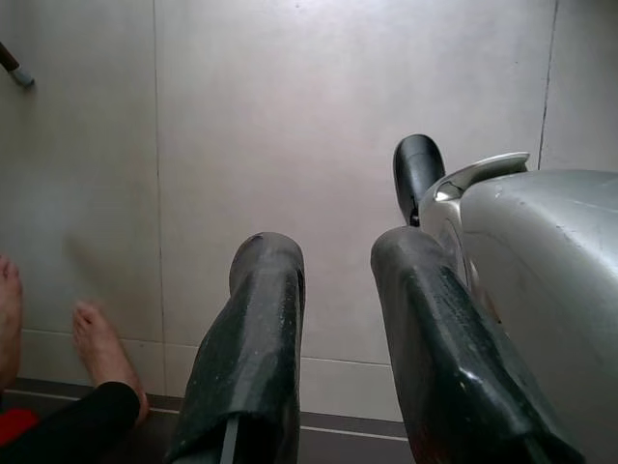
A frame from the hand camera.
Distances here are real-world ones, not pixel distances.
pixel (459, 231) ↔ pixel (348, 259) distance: 407 mm
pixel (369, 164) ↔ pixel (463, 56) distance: 201 mm
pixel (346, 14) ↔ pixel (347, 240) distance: 331 mm
